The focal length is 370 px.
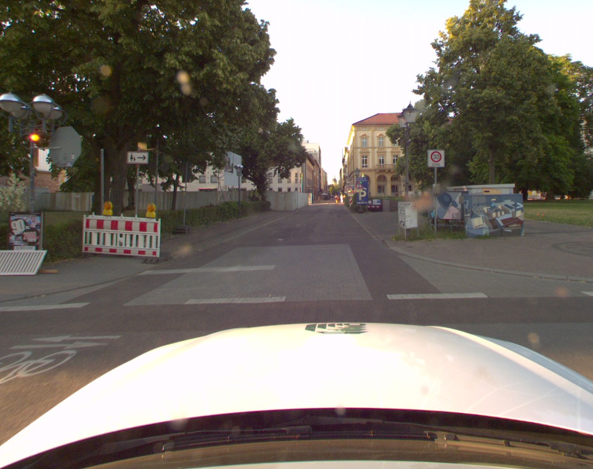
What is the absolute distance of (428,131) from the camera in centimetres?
4176

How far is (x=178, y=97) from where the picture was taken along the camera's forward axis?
35.3 feet

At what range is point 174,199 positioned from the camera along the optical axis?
3952cm

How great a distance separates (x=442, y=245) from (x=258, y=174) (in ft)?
99.2

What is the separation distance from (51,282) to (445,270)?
7.78m

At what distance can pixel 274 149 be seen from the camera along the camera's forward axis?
3332 centimetres

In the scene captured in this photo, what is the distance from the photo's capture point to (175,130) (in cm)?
1330

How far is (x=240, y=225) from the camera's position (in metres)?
21.0

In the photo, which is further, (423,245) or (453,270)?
(423,245)

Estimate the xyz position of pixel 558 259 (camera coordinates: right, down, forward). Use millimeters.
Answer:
(5944, 565, 8046)

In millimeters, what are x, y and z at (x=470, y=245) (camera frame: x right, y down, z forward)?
(5006, 321, 10384)

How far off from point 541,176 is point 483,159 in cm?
578

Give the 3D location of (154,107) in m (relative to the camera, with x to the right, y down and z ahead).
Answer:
(-4.41, -3.96, 11.67)

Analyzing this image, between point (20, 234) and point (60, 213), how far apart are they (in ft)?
108

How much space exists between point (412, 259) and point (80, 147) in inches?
319

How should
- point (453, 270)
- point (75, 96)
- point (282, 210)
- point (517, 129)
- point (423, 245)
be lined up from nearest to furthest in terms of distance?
point (453, 270) → point (423, 245) → point (75, 96) → point (517, 129) → point (282, 210)

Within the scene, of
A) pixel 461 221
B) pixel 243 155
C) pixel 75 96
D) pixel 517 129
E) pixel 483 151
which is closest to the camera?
pixel 75 96

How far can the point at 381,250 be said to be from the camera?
34.7ft

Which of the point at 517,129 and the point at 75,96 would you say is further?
the point at 517,129

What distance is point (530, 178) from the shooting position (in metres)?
31.4

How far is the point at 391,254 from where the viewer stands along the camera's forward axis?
990cm

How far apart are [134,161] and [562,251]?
38.5 ft

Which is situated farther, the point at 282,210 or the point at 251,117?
the point at 282,210
